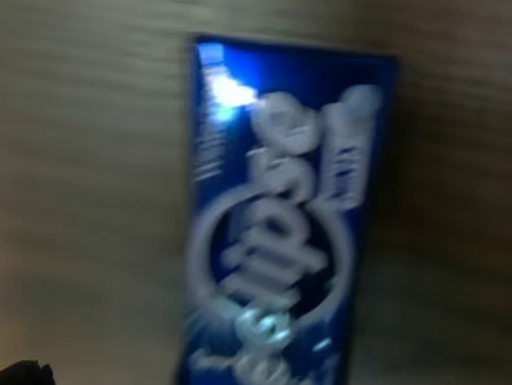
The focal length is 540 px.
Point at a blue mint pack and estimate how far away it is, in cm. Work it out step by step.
Location: (289, 102)
Opposite edges: (192, 216), (361, 237)
Size in pixels = sqrt((361 - 192)^2 + (237 - 216)^2) = 170 px
True size ≈ 3.3 cm
Depth = focal length * true size / size in pixels = 540 * 3.3 / 170 = 10.5 cm
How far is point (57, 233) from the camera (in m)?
0.13
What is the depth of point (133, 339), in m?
0.14
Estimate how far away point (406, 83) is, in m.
0.12
